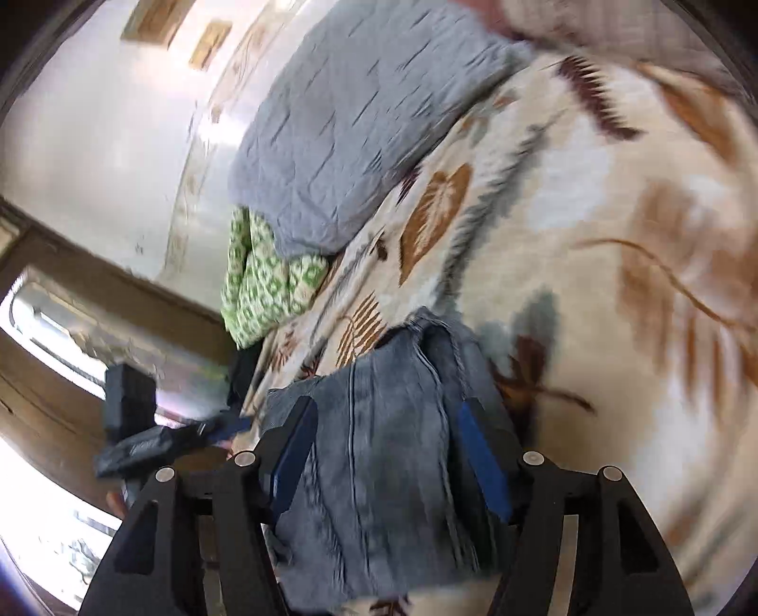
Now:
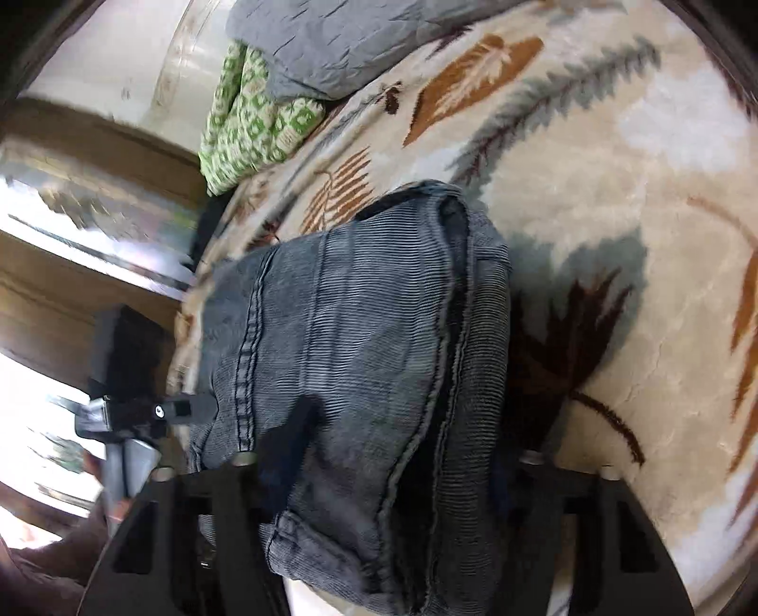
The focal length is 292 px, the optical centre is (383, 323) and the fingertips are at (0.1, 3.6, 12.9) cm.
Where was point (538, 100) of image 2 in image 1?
[477, 222]
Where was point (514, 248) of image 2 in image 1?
[481, 333]
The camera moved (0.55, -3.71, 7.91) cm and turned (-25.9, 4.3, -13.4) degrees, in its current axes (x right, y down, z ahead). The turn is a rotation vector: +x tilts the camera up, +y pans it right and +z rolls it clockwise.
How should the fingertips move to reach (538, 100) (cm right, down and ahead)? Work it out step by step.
In image 1: (477, 222)
Lens distortion: too large to triangulate
Estimated depth ≈ 13.2 cm
Right of the camera ≈ 10.4 cm
Down from the camera ≈ -15.0 cm
From the fingertips = (right, down, depth) - fingertips = (10.4, -15.0, 13.2) - (0.1, 3.6, 12.9) = (10.3, -18.6, 0.3) cm
Between the fingers? no
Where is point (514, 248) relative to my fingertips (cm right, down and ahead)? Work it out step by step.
In image 1: (481, 333)
Lens distortion: too large to triangulate
Estimated depth ≈ 12.3 cm
Right of the camera ≈ 6.1 cm
Down from the camera ≈ -3.5 cm
From the fingertips = (right, down, depth) - fingertips = (6.1, -3.5, 12.3) - (0.1, 3.6, 12.9) = (6.0, -7.1, -0.6) cm
Between the fingers? no
